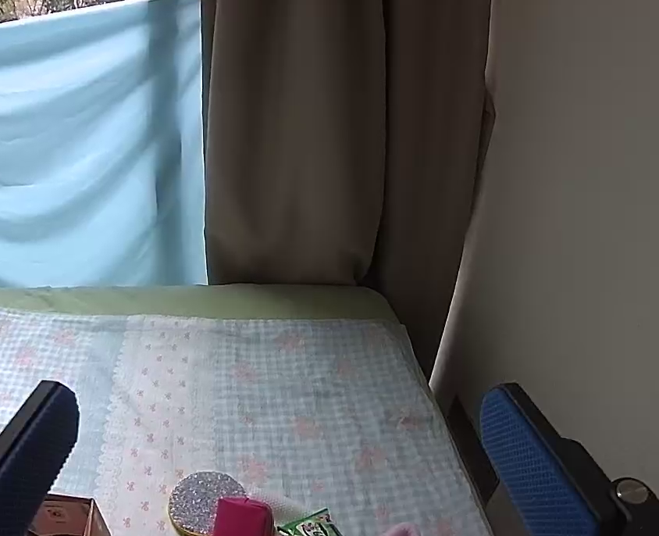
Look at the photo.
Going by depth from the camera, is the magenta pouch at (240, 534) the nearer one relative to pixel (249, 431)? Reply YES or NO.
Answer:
YES
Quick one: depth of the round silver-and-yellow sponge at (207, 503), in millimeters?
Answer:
approximately 553 millimeters
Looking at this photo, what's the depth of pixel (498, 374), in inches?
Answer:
approximately 33.3 inches
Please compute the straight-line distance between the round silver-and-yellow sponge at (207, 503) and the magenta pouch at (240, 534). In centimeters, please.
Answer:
approximately 8.6 centimeters
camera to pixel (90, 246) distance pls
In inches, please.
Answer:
approximately 44.8 inches
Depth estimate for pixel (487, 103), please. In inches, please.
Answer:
approximately 33.0 inches
